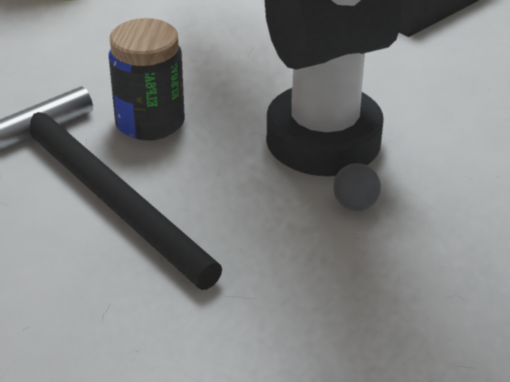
- depth reading for the jar near 147,79: 87.9 centimeters
- 3D distance between the spot at 461,185 and the spot at 464,283: 12.2 centimeters
- Euclidean the ball near 357,187–the hammer near 107,181: 20.7 centimeters
- the spot at 358,54 observed depth: 84.4 centimeters
- depth at the ball near 357,187: 82.7 centimeters
- measured distance the jar near 147,79 to the spot at 74,150: 8.8 centimeters
- viewer distance to the hammer near 107,181: 84.3 centimeters
